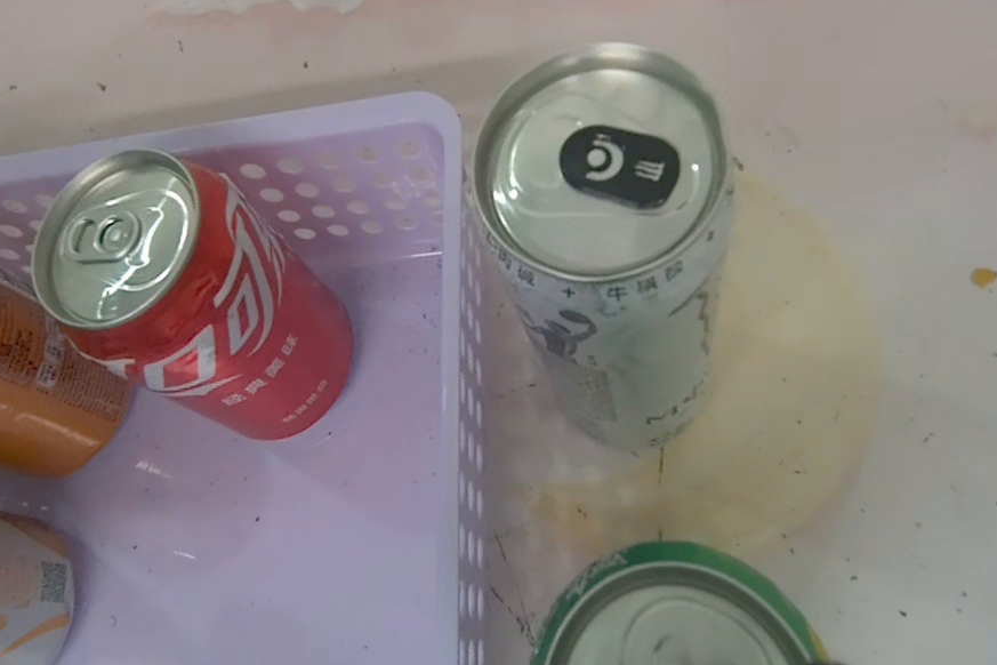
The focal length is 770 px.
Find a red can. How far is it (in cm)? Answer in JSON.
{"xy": [174, 283], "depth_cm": 21.5}
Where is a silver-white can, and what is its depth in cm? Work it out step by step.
Location: (601, 151)
Edges: (506, 284), (732, 211)
Size in the image = √((732 − 506)² + (284 − 211)²) = 237 px
Physical size ≈ 4.8 cm
Distance = focal length × physical size ÷ size in the image = 770 × 4.8 ÷ 237 = 15.6 cm
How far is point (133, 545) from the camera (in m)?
0.312
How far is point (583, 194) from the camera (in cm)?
16.2
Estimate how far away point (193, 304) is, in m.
0.221
